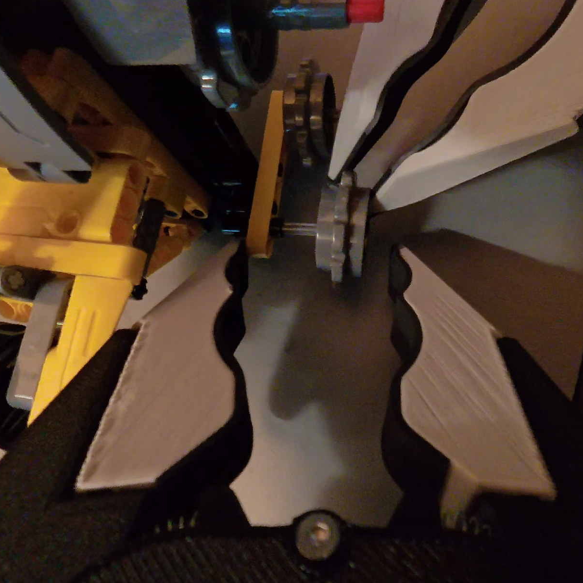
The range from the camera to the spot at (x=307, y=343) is 0.153 m.
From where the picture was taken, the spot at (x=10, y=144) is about 0.077 m away.
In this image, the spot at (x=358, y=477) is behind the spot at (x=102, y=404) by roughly 0.057 m.
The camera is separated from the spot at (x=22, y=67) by 0.085 m.
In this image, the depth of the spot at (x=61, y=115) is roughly 0.086 m.
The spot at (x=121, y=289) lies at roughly 0.094 m from the camera.
